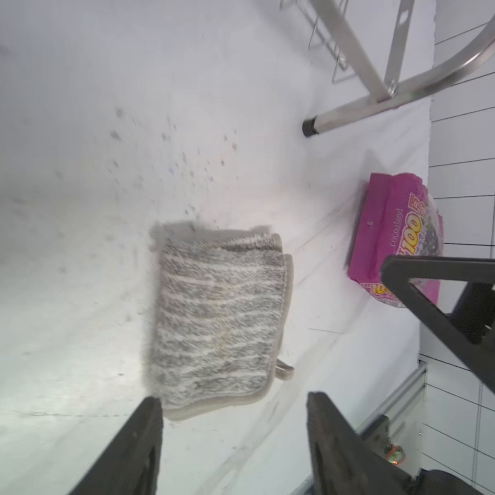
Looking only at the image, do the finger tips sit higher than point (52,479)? Yes.
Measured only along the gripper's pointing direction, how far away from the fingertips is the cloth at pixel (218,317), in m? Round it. 0.10
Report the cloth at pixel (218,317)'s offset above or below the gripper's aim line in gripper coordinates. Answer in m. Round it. down: 0.05
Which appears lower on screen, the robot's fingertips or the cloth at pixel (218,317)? The robot's fingertips.
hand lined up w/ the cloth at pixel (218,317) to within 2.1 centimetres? No.
